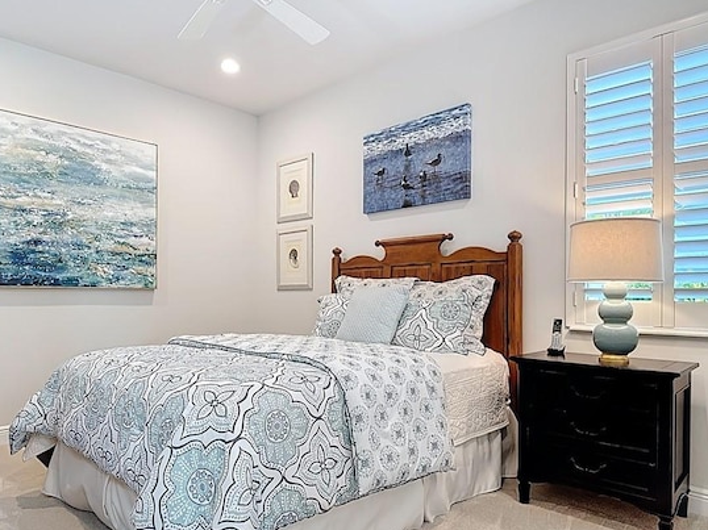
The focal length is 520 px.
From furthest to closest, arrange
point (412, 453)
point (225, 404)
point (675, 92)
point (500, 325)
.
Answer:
point (500, 325), point (675, 92), point (412, 453), point (225, 404)

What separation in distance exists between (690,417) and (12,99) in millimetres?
4521

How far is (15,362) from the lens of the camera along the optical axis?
3.55 metres

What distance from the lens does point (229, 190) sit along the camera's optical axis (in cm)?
491

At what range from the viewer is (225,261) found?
4850mm

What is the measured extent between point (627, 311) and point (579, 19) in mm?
1709

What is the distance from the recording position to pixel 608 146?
2.87m

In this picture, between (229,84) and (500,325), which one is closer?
(500,325)

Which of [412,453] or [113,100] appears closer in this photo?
[412,453]

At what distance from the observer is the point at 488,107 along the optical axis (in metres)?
3.45

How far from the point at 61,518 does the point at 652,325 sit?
2.96m

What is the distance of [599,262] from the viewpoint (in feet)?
7.97

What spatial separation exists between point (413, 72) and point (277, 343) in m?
2.33

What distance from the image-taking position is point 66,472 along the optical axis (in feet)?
8.00

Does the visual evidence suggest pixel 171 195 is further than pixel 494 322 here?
Yes

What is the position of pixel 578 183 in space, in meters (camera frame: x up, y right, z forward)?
(0.45, 1.25, 2.98)

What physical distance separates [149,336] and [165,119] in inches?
72.6

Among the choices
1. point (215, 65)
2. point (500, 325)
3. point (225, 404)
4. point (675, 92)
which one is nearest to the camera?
point (225, 404)

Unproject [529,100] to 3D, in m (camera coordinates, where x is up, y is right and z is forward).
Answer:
(1.00, 1.06, 3.25)

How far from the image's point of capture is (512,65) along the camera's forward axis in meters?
3.34

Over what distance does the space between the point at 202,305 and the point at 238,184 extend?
1.21 meters

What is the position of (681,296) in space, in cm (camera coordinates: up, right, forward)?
(-16, 158, 258)

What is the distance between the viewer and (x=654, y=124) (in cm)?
272
